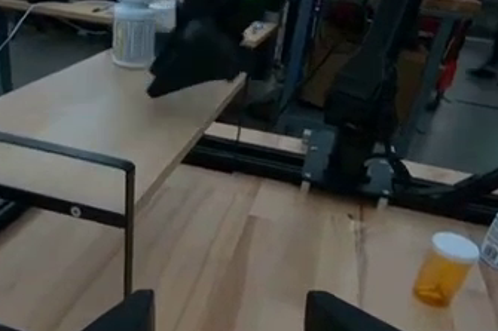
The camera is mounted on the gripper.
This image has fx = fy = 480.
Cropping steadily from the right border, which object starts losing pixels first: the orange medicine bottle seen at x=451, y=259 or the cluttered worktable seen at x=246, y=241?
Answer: the orange medicine bottle
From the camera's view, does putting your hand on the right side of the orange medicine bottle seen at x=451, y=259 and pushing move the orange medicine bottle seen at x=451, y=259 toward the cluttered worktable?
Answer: yes
